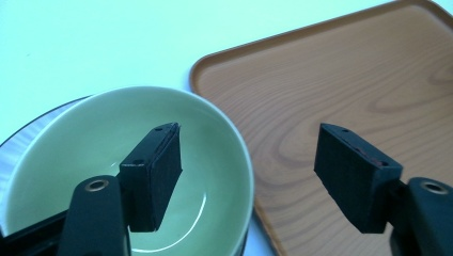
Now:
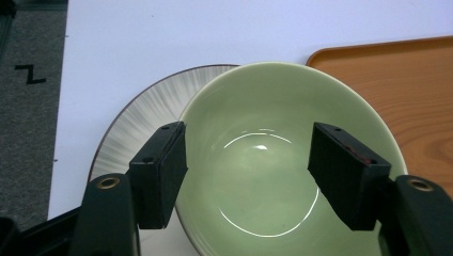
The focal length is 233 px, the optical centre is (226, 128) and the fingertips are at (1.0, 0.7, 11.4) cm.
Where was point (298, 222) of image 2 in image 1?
[188, 229]
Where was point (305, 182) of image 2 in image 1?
[193, 189]
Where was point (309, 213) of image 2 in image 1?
[198, 219]
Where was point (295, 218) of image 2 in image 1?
[185, 226]
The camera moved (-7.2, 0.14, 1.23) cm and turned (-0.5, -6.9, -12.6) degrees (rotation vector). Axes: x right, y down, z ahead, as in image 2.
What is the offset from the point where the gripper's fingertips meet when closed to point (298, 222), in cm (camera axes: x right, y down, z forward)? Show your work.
Match in image 1: (188, 229)
Lens distortion: small
Corrected for the turn = (188, 229) rotated by (0.5, 6.9, 12.6) degrees = (196, 217)
Parallax in x = 196 − 298 = -102 px
Pixels from centre = 196 − 226 = -30 px
Depth = (focal length × move right − pixels from centre × move ahead) ÷ parallax = (233 × (-7.2) − (-30) × 1.23) ÷ (-102) = (-1677.6 − (-36.9)) ÷ (-102) = -1640.7 ÷ (-102) = 16.1 cm
Right of the camera = (x − centre x) × depth ÷ focal length = (298 − 226) × 16.1 ÷ 233 = 5.0 cm
Down from the camera = (y − centre y) × depth ÷ focal length = (222 − 128) × 16.1 ÷ 233 = 6.5 cm
Offset = (right, down, depth) − fingertips = (5.0, 6.5, 16.1) − (1.0, 0.7, 11.4) = (4.0, 5.8, 4.7) cm
Would the fingertips close on that exact spot? no
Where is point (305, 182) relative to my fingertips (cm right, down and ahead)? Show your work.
Match in image 1: (193, 189)
Lens distortion: small
Corrected for the turn = (193, 189) rotated by (0.5, 6.9, 12.6) degrees = (209, 181)
Parallax in x = 209 − 305 = -96 px
Pixels from centre = 209 − 226 = -17 px
Depth = (focal length × move right − pixels from centre × move ahead) ÷ parallax = (233 × (-7.2) − (-17) × 1.23) ÷ (-96) = (-1677.6 − (-20.91)) ÷ (-96) = -1656.69 ÷ (-96) = 17.3 cm
Right of the camera = (x − centre x) × depth ÷ focal length = (305 − 226) × 17.3 ÷ 233 = 5.9 cm
Down from the camera = (y − centre y) × depth ÷ focal length = (182 − 128) × 17.3 ÷ 233 = 4.0 cm
Offset = (right, down, depth) − fingertips = (5.9, 4.0, 17.3) − (1.0, 0.7, 11.4) = (4.9, 3.3, 5.9) cm
Would the fingertips close on that exact spot? no
